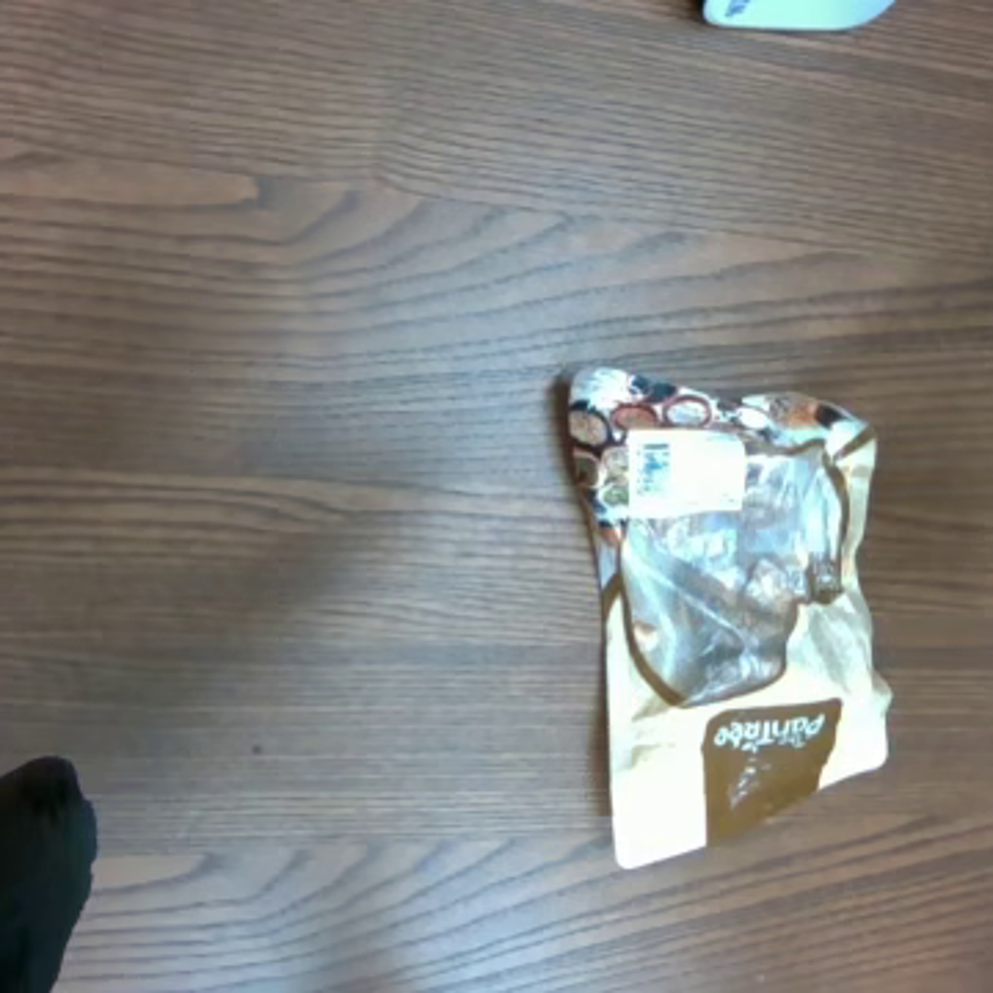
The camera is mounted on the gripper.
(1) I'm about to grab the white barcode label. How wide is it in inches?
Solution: roughly 1.5 inches
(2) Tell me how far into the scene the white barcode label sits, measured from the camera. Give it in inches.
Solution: roughly 16.1 inches
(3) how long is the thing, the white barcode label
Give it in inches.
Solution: roughly 2.2 inches
